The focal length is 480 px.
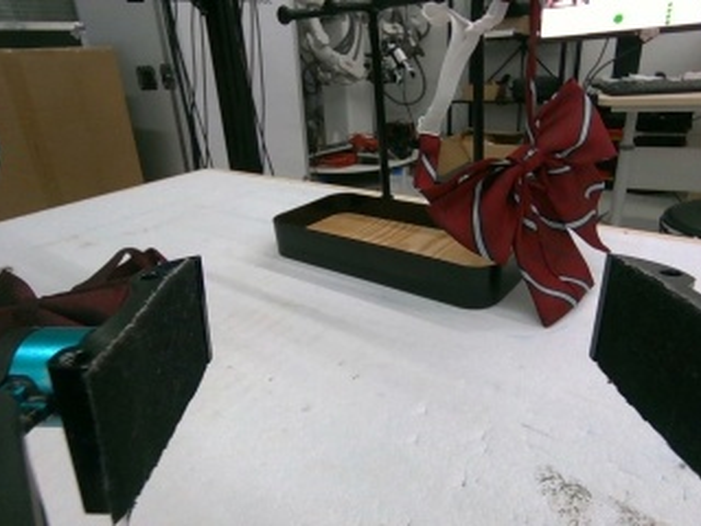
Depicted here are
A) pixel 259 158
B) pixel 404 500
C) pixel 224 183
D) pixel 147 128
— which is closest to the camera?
pixel 404 500

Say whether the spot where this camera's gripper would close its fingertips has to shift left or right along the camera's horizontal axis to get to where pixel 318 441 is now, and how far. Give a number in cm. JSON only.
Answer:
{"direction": "left", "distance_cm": 2.3}

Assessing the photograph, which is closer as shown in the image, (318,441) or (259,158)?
(318,441)

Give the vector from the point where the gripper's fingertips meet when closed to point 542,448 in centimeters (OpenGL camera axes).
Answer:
(7.0, -6.9, -8.2)

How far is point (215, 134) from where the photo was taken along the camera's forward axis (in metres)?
1.611

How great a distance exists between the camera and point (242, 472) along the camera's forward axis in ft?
0.635

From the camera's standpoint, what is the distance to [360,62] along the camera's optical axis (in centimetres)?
272.7

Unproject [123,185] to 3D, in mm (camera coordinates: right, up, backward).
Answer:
(-922, 316, -1930)

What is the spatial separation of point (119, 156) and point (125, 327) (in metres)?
2.070

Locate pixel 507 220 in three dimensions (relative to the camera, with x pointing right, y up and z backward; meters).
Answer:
(0.092, 0.025, -0.280)

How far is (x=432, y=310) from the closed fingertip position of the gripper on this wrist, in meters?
0.197

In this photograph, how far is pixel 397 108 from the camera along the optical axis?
10.961 ft

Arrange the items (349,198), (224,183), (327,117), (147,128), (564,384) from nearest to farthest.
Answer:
(564,384)
(349,198)
(224,183)
(147,128)
(327,117)

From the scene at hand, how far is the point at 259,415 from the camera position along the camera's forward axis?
8.80 inches

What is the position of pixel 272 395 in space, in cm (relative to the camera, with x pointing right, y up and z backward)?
(-3.9, -6.6, -23.6)

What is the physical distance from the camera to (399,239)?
39.2 cm

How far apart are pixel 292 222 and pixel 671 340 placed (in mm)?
360

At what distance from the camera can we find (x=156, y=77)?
81.95 inches

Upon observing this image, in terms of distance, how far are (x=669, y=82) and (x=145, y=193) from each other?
139.2 cm

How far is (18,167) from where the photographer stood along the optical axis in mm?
1645

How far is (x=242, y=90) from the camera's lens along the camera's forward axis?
4.639 ft

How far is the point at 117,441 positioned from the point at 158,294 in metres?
0.023

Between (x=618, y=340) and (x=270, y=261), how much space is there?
32.3cm

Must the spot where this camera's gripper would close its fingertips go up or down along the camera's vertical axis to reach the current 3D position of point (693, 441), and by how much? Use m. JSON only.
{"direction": "down", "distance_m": 0.022}

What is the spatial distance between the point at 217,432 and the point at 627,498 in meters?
0.166

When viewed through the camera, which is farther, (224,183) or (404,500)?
(224,183)
